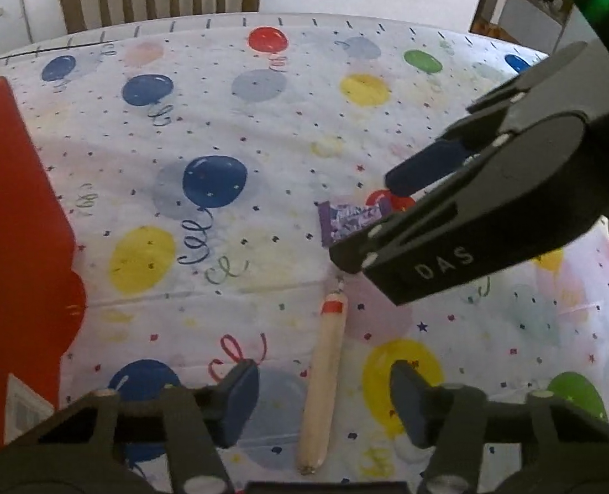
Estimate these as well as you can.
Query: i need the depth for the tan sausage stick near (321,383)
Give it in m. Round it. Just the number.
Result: 0.16
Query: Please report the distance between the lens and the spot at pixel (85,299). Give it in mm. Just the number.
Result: 181
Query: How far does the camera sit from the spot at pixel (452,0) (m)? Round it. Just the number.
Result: 0.98
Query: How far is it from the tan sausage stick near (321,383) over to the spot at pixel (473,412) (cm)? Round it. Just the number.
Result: 9
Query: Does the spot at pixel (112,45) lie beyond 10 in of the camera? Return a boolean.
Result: true
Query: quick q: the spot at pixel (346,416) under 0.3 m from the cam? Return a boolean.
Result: true
